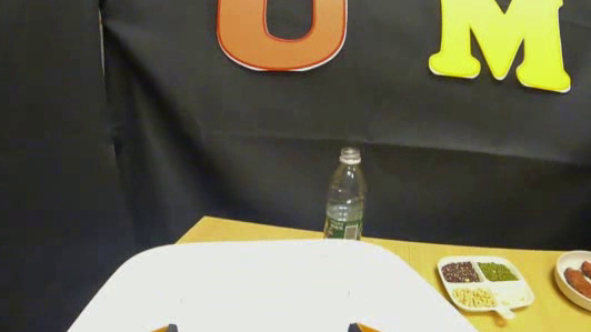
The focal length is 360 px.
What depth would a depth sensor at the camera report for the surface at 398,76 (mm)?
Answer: It's roughly 712 millimeters from the lens.
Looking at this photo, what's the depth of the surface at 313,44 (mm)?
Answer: The surface at 313,44 sits about 721 millimeters away.
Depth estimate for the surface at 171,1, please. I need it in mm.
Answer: I'd estimate 704 millimeters.
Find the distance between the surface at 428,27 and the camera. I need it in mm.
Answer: 676 millimeters or so.
